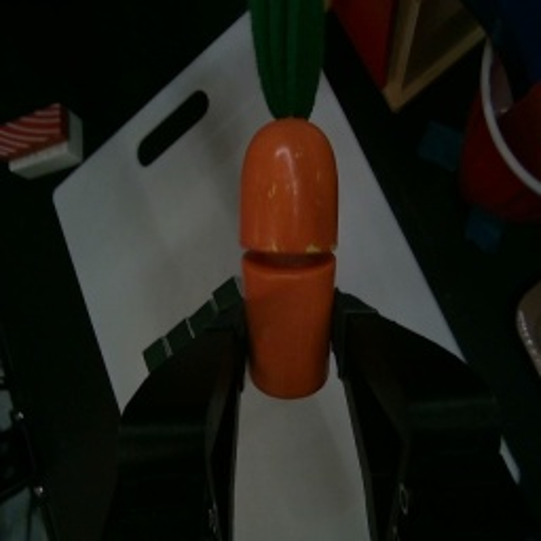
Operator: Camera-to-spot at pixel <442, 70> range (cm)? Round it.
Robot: I'd say 27 cm.
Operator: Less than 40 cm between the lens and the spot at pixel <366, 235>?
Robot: Yes.
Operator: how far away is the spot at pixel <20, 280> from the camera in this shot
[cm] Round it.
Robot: That's 34 cm.
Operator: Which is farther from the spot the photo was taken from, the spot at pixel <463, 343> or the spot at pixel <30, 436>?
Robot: The farther one is the spot at pixel <30, 436>.
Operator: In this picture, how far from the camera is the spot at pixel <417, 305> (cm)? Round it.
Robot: Close to 25 cm.
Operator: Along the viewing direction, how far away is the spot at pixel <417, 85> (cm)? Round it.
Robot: Maybe 27 cm.
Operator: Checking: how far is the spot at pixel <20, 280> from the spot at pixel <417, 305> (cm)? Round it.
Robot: It's about 38 cm.
